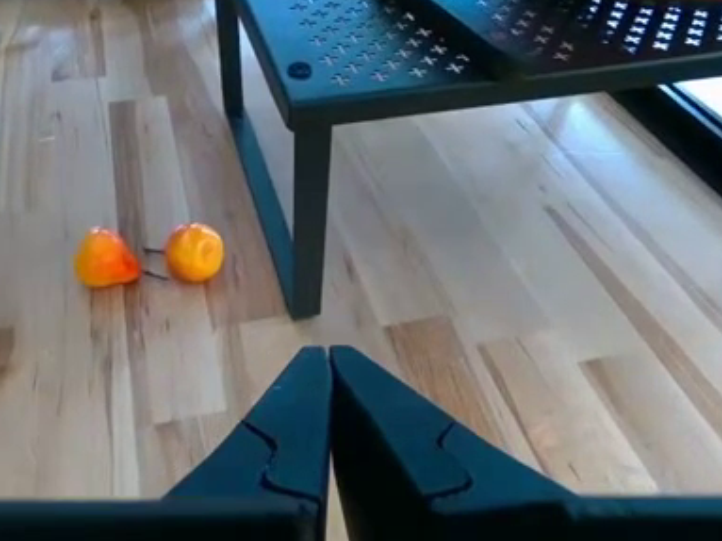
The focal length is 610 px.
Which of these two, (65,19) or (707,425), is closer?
(707,425)

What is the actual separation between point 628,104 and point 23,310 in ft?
1.518

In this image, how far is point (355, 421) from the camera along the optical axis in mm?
82

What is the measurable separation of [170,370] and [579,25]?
249 mm

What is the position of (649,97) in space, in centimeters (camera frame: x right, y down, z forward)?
(21.9, -13.4, 50.2)

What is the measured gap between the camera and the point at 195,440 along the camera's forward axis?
272 millimetres

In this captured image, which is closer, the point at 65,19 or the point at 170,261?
the point at 170,261

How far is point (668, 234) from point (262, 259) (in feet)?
0.827

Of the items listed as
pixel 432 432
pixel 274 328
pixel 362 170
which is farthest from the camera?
pixel 362 170

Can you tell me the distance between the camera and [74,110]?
43.2 cm

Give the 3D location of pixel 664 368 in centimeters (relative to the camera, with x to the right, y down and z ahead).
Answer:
(15.2, 5.0, 33.4)

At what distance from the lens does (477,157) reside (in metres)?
0.443

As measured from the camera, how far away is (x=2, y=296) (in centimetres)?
31.1

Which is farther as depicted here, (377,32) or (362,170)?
(362,170)

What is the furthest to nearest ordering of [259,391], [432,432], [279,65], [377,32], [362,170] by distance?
[362,170] → [259,391] → [377,32] → [279,65] → [432,432]

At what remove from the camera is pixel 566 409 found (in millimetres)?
310

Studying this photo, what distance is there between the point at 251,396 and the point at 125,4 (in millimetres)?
443

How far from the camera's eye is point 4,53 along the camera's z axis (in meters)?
0.478

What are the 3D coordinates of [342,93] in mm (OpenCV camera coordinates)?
(-8, -67, 231)

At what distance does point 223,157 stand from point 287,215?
0.241 ft

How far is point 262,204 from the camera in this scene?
38.2 cm

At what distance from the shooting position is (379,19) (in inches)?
10.89

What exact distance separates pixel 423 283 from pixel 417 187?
8.6cm
